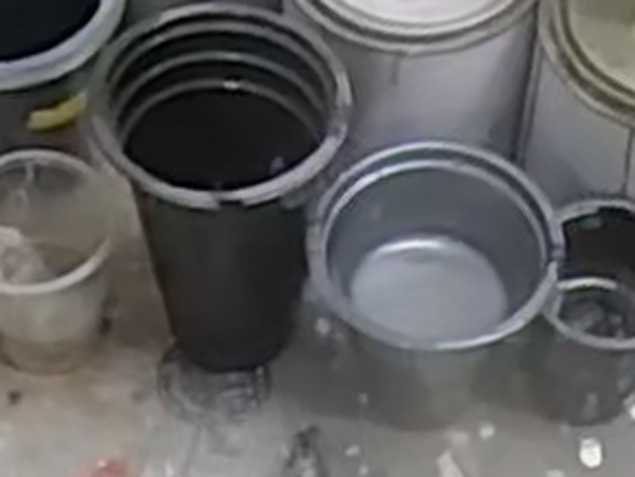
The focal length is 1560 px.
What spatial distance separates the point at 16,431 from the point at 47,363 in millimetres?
34

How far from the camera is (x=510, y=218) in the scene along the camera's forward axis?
620mm

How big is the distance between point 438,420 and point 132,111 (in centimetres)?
19.0

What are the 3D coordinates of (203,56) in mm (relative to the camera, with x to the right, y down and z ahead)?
(-43, -68, 588)

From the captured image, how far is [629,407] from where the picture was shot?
66.1 centimetres

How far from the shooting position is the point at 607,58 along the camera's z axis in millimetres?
607

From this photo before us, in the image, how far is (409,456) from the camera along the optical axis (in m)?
0.654

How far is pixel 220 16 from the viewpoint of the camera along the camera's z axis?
585 mm

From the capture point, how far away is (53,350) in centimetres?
67.1

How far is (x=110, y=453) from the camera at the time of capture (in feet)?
2.144

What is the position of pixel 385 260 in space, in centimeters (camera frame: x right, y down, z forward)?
(2.7, 0.9, 61.5)

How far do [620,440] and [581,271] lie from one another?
2.89 inches

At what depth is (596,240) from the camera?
0.647 meters

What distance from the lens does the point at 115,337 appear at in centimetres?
68.5

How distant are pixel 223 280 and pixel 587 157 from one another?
15.9 centimetres

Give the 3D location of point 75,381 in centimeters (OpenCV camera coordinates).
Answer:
(-10.5, 6.2, 67.3)
